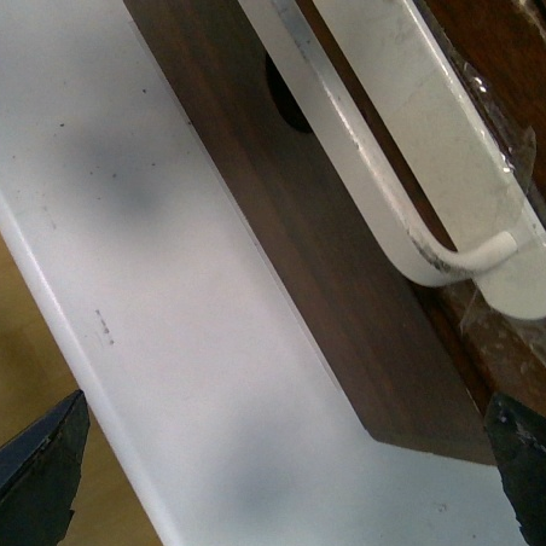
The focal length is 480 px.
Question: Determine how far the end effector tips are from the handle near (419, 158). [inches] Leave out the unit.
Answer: 3.8

